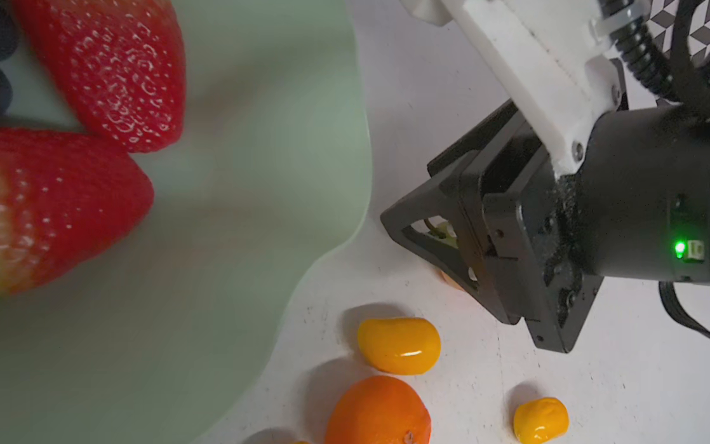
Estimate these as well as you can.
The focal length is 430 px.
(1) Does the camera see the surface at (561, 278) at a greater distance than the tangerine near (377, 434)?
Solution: No
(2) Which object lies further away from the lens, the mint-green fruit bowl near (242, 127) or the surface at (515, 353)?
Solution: Measured from the camera, the farther of the mint-green fruit bowl near (242, 127) and the surface at (515, 353) is the surface at (515, 353).
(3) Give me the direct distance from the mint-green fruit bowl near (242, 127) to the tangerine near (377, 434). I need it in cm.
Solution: The distance separating the mint-green fruit bowl near (242, 127) and the tangerine near (377, 434) is roughly 11.4 cm.
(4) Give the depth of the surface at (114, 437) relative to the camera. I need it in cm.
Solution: The camera is separated from the surface at (114, 437) by 10.4 cm.
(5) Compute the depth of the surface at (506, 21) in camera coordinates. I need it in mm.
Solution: From where the picture was taken, the surface at (506, 21) is about 114 mm away.
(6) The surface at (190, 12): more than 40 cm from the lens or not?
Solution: No
